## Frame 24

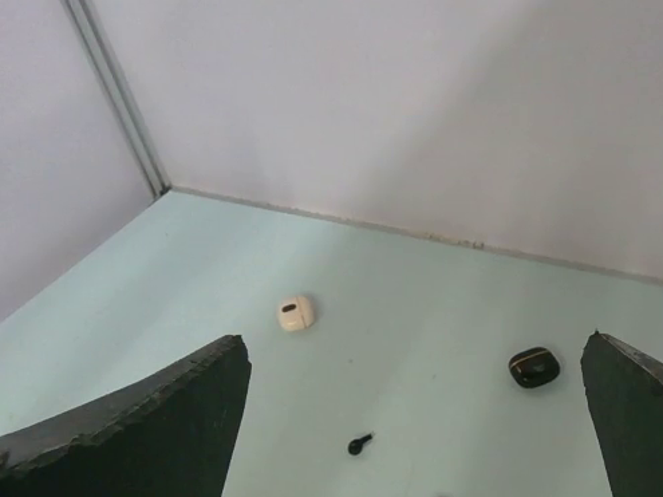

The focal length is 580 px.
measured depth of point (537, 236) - 77.4 centimeters
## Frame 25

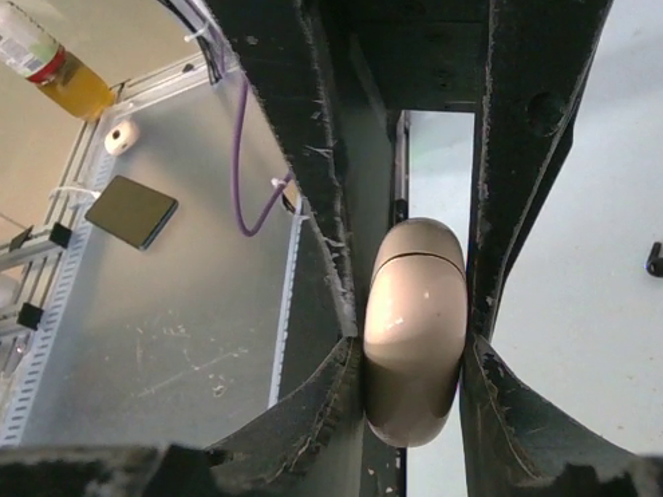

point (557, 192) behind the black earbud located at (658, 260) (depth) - 8.3 centimeters
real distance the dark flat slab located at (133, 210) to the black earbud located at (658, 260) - 62.5 centimeters
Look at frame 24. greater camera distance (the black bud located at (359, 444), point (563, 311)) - Point (563, 311)
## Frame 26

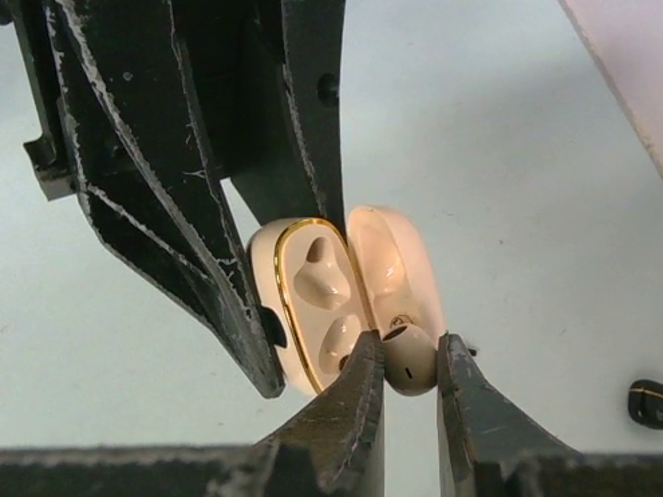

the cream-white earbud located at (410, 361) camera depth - 13.8 centimeters
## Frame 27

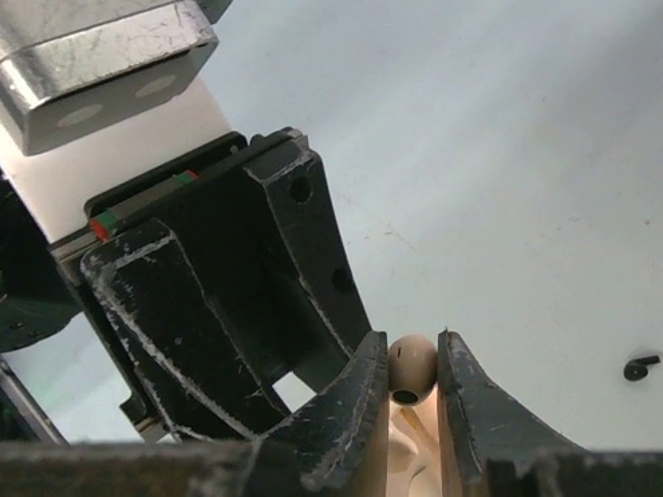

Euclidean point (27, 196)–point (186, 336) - 5.1 centimeters
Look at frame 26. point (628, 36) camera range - 61.8 centimeters
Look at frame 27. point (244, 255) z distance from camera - 18.5 centimeters
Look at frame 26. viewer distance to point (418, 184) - 52.6 centimeters
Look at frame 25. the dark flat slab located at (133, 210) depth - 78.1 centimeters
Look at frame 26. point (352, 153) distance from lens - 51.7 centimeters
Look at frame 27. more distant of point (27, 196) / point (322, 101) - Point (322, 101)
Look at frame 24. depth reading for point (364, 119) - 82.0 centimeters
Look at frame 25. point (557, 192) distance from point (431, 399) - 39.7 centimeters
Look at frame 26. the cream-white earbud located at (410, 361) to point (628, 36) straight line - 63.3 centimeters
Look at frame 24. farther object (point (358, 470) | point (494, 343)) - Point (494, 343)
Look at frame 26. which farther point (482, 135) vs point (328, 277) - Point (482, 135)
